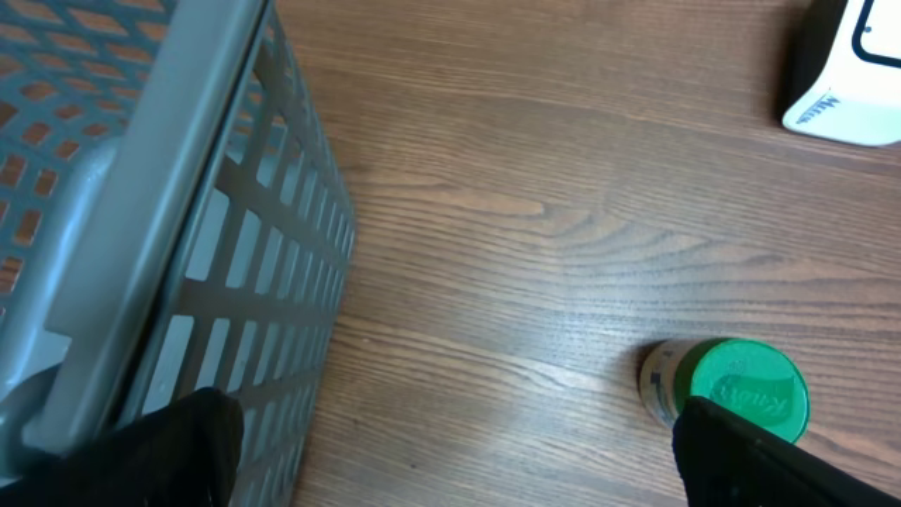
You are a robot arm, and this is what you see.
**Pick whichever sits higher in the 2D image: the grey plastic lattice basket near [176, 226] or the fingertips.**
the grey plastic lattice basket near [176, 226]

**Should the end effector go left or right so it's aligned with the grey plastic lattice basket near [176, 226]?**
left

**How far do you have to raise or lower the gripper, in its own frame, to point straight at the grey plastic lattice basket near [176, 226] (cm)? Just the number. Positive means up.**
4.0

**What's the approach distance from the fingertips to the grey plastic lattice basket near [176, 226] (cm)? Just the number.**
0.7

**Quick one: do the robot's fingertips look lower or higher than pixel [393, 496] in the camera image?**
higher

